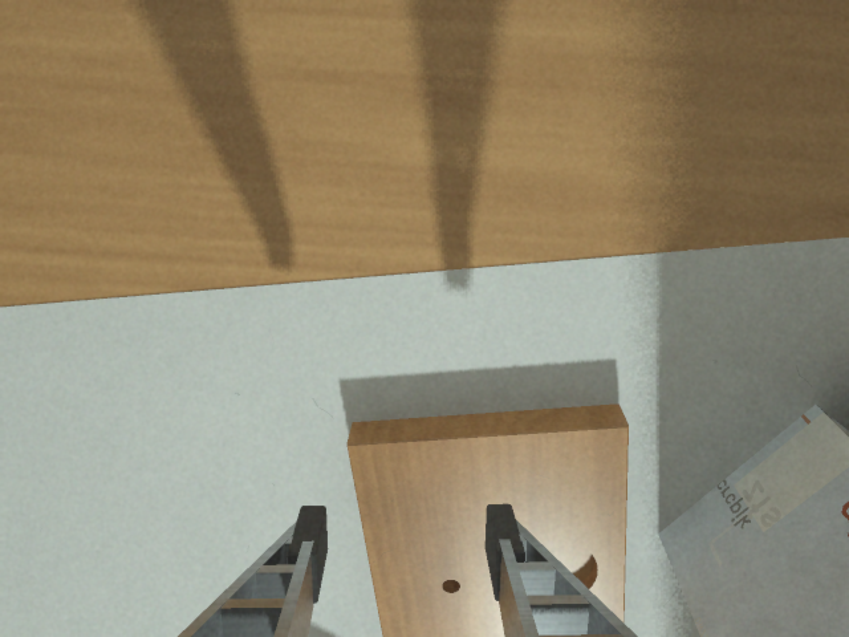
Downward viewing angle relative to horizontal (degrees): 66
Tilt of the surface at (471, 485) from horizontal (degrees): 0
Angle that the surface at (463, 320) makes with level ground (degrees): 0
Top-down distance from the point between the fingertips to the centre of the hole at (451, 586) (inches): 2.2
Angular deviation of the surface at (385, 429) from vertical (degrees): 0
